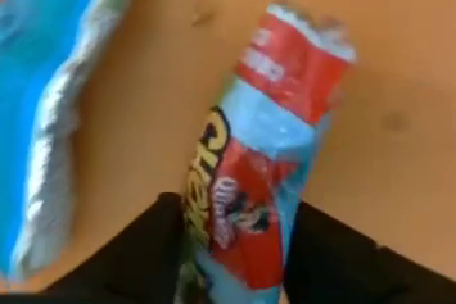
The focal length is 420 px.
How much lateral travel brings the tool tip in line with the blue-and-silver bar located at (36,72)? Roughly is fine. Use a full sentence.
The lateral shift required before the jaws line up with the blue-and-silver bar located at (36,72) is 5 cm to the left.

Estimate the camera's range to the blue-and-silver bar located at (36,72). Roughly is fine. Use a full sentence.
The blue-and-silver bar located at (36,72) sits 10 cm from the camera.

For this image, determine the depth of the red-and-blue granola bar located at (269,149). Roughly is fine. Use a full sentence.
The red-and-blue granola bar located at (269,149) lies at roughly 8 cm from the camera.

